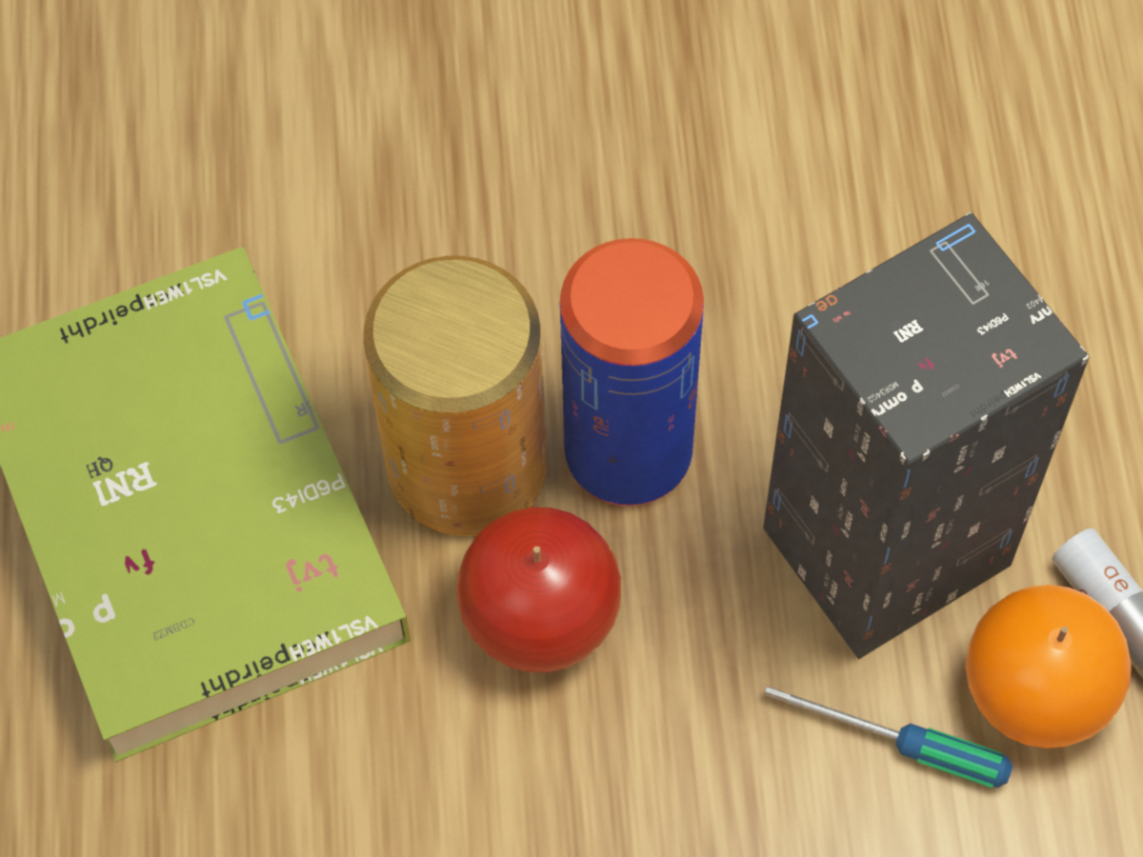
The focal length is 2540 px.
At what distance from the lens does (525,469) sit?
100.1 centimetres

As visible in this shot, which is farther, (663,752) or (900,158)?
(900,158)

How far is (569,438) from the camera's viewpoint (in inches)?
39.96

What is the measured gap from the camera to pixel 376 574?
0.999 metres

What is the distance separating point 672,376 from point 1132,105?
11.95 inches

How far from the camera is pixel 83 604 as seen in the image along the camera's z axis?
0.995m

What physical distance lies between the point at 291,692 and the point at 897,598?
0.793ft

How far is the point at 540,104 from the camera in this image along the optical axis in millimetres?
1126

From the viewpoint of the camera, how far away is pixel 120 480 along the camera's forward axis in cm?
101.8

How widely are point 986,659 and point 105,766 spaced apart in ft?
1.129

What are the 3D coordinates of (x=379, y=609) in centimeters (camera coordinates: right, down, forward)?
(-7.5, 7.1, 99.2)

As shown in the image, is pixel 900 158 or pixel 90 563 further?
pixel 900 158

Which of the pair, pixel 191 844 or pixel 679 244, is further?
pixel 679 244

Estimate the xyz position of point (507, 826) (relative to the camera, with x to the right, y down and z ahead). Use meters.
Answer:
(-0.025, 0.154, 0.982)

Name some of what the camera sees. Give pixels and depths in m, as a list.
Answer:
- can (630,368): 0.926 m

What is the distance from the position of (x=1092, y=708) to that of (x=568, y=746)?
20.3cm

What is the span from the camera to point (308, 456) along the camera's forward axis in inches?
40.22

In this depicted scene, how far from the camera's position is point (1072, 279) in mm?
1084
